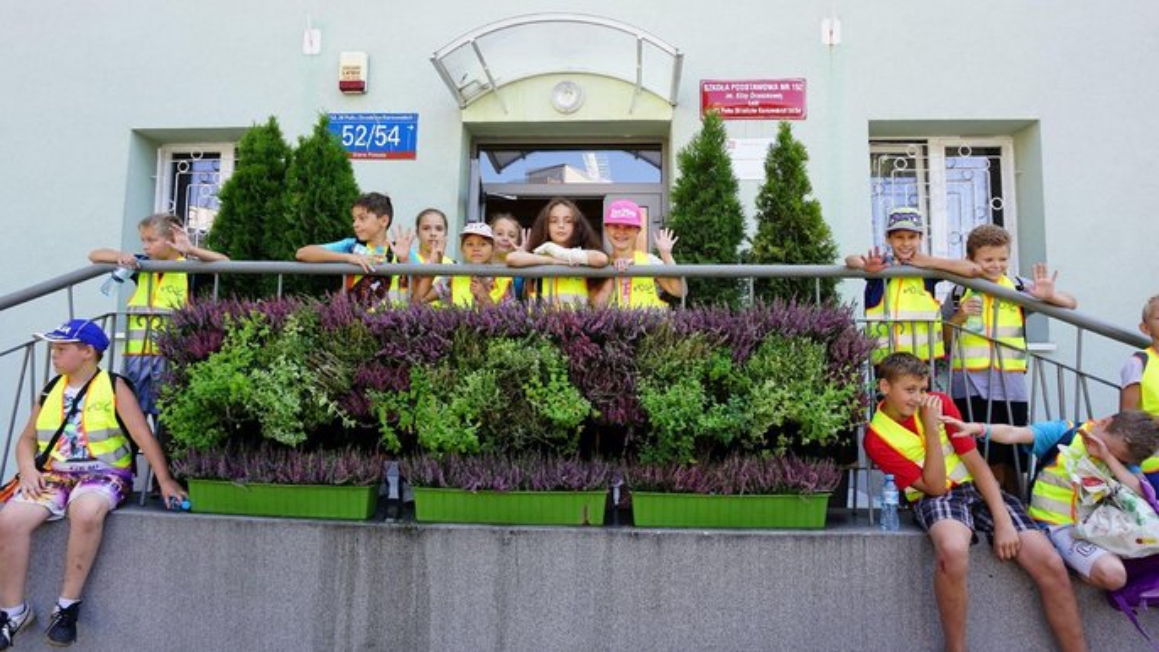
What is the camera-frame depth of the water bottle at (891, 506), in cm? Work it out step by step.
Opposite edges: (890, 474), (889, 530)
Real size across the line of sight ≈ 24.4 cm
Size in pixels = √((890 − 889)² + (530 − 474)²) = 56 px
Focal length ≈ 770 px
Distance = focal length × real size ÷ size in pixels = 770 × 24.4 ÷ 56 = 335.5 cm
